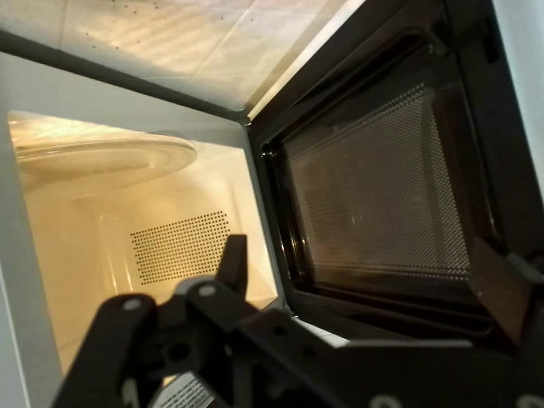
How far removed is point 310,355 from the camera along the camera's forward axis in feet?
0.275

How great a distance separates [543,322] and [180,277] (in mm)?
514

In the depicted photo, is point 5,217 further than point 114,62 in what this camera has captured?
No

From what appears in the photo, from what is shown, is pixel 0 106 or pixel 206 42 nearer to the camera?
pixel 0 106

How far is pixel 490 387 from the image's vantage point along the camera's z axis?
8.2 centimetres

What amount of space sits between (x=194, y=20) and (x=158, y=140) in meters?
0.102

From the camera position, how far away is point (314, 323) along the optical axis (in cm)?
48.7

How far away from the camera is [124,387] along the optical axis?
82mm

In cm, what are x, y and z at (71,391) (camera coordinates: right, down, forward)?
(-3.9, 3.6, 8.1)

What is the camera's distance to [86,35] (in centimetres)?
25.9

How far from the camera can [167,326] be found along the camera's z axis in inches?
4.37

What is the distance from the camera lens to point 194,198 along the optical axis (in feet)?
1.764

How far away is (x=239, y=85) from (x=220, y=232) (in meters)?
0.197

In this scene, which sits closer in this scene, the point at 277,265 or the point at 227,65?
the point at 227,65

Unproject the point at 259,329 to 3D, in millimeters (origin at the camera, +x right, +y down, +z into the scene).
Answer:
(-3, 28, 91)

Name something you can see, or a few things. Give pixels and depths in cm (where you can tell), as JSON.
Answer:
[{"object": "microwave", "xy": [77, 243], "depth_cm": 56.7}, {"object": "glass plate", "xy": [105, 155]}]

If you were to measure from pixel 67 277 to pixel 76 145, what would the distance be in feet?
1.020

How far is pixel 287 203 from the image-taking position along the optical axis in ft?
1.692
